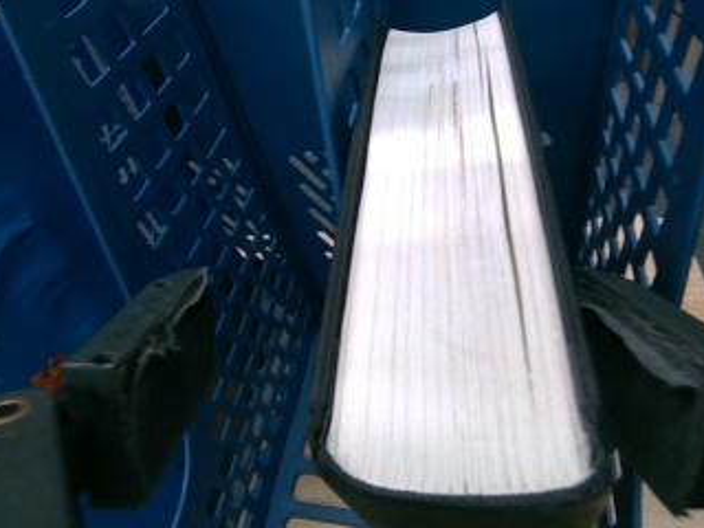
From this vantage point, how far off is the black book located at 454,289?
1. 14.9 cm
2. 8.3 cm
2
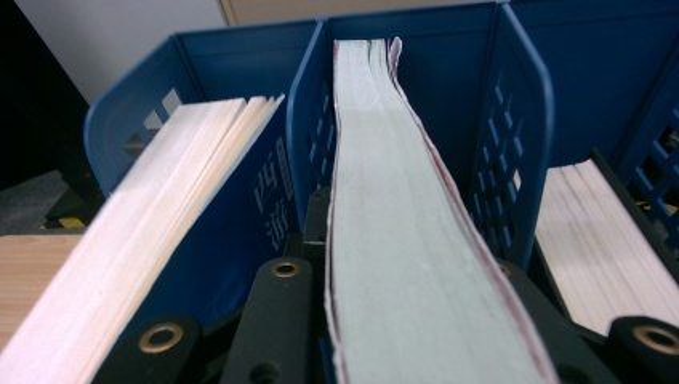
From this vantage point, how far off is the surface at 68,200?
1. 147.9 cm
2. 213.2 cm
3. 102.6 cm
1
